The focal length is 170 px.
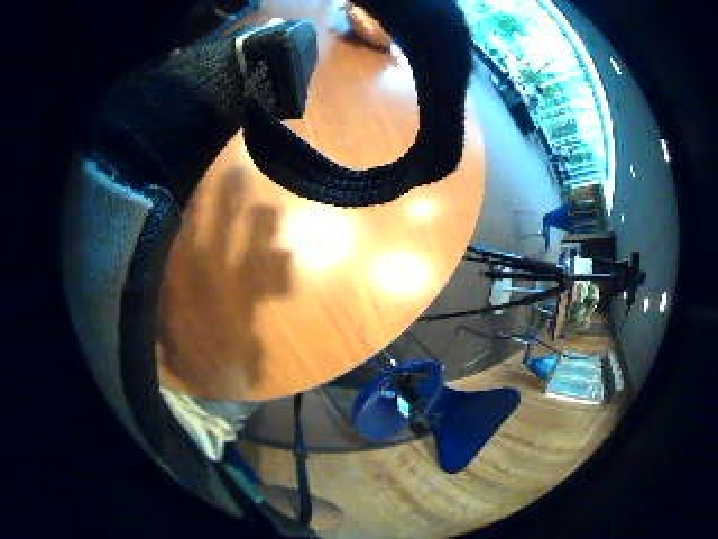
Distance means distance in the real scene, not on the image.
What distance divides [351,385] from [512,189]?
2.769m

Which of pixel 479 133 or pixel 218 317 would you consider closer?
pixel 218 317

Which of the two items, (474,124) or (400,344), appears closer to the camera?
(474,124)

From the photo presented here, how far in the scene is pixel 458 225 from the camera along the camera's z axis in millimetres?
232

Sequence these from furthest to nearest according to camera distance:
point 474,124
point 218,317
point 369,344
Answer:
point 474,124 > point 369,344 > point 218,317

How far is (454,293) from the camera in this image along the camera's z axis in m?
1.291

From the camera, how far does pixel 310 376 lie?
0.515ft

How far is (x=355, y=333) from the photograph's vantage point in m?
0.173

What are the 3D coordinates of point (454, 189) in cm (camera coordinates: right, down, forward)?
(13.8, -10.7, 23.0)

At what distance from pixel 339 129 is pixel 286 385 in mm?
289

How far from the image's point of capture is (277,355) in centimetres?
14.3

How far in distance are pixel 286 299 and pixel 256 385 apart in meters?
0.110

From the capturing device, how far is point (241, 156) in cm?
12.3

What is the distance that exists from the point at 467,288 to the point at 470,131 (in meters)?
1.386

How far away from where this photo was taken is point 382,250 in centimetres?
18.2

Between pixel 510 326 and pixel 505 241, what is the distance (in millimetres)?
1083

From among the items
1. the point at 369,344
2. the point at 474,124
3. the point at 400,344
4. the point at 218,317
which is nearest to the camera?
the point at 218,317

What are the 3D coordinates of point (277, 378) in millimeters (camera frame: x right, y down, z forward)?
(-93, 127, 143)

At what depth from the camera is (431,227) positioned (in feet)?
0.685

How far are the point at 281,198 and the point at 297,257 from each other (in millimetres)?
56

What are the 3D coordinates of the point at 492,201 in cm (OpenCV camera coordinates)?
(136.3, -62.1, 147.0)

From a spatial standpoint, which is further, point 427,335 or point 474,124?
point 427,335

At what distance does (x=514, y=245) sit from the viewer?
1.700 metres
